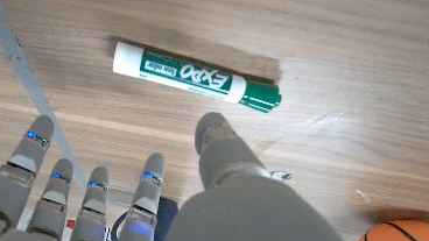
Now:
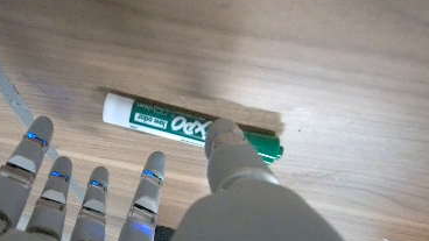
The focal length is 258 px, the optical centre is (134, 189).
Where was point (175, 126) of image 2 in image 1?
[184, 74]
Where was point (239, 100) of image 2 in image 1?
[244, 47]
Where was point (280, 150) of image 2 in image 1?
[278, 98]
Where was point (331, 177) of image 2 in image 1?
[319, 127]
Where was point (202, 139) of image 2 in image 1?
[208, 87]
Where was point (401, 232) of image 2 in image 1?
[373, 182]
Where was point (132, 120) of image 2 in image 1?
[142, 68]
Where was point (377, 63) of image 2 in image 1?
[371, 4]
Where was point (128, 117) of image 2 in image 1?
[139, 65]
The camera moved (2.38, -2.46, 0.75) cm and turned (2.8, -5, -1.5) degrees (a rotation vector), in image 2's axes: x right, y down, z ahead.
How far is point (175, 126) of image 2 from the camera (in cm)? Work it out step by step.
Match in image 1: (184, 74)
Lens distortion: small, but non-square pixels can throw off triangulation
Depth ≈ 16.6 cm
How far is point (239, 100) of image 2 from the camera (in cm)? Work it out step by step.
Match in image 1: (244, 47)
Lens distortion: small, but non-square pixels can throw off triangulation
Depth ≈ 15.4 cm
